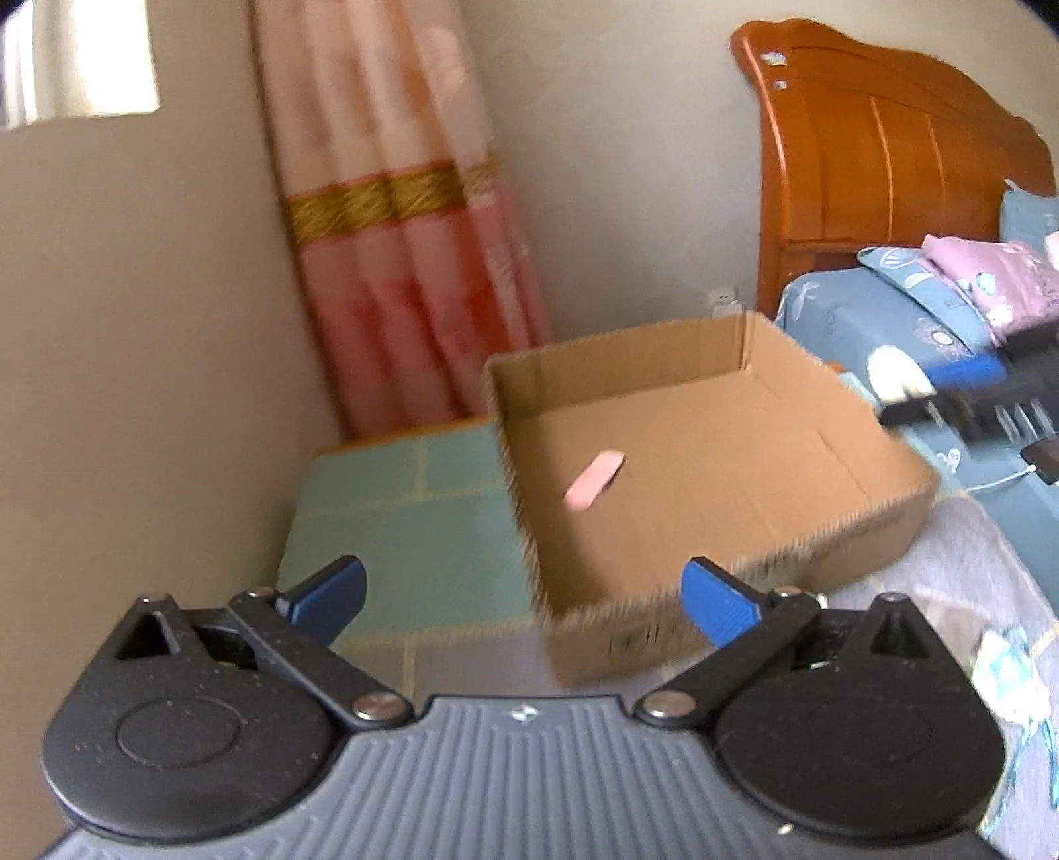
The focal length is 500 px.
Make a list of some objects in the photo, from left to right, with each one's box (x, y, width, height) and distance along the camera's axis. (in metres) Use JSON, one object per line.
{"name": "pink curtain", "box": [257, 0, 292, 435], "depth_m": 0.597}
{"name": "cardboard box", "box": [486, 314, 451, 371], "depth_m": 0.350}
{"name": "pink eraser", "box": [564, 449, 61, 62], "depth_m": 0.337}

